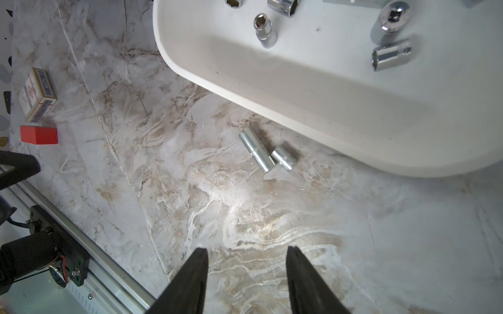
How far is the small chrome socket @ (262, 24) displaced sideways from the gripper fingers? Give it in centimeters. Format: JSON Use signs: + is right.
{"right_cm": 1.2}
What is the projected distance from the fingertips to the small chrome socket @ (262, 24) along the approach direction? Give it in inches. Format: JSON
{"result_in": 5.0}
